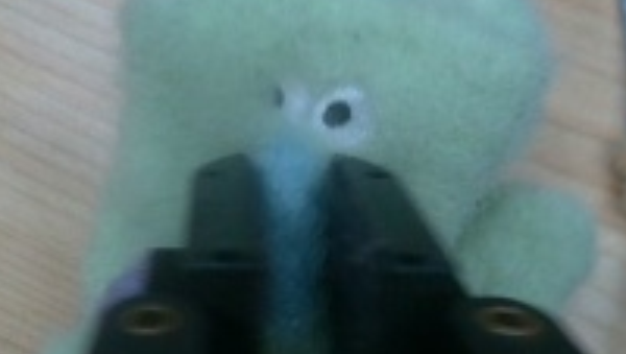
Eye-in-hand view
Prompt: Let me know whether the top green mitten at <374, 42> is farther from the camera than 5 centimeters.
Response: yes

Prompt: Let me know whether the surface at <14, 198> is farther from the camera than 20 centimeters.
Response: no

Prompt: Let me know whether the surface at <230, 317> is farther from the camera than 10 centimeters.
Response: no

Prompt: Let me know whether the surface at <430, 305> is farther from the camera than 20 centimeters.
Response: no

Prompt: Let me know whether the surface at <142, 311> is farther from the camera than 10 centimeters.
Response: no

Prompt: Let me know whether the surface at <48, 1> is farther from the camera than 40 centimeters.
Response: no

